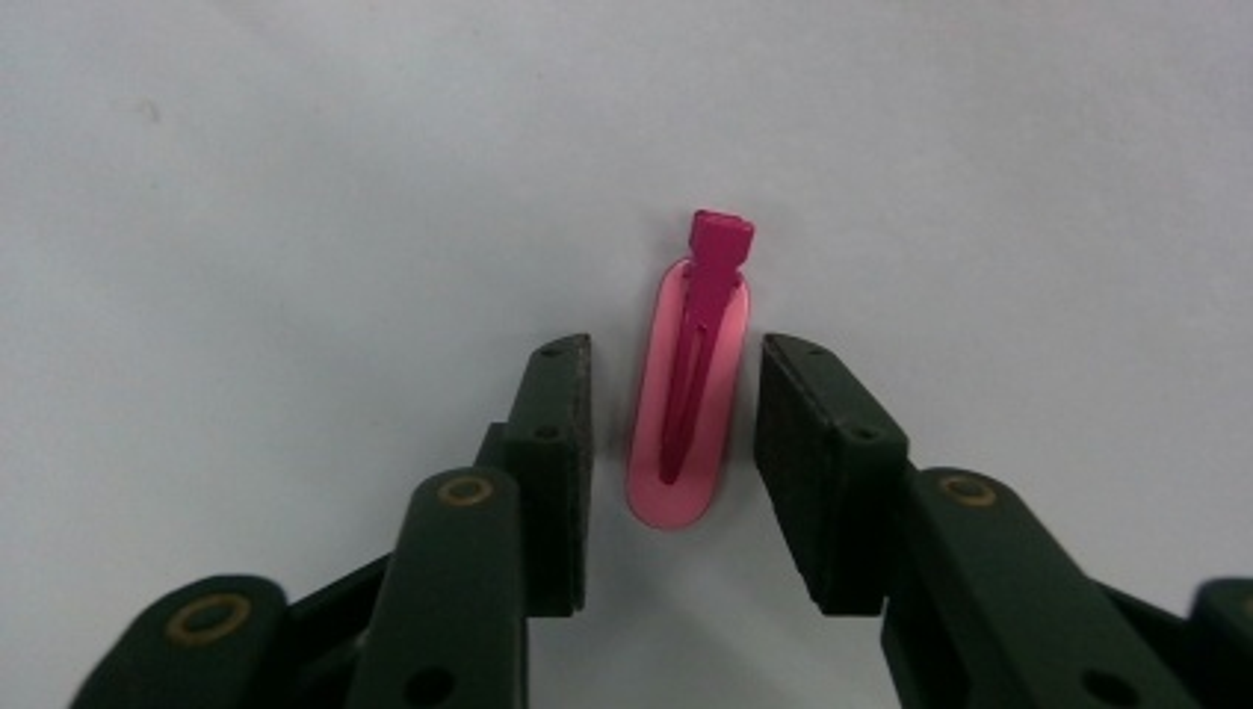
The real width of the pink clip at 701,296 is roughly 1.5 centimeters.
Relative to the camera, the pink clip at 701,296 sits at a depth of 9.5 centimeters.
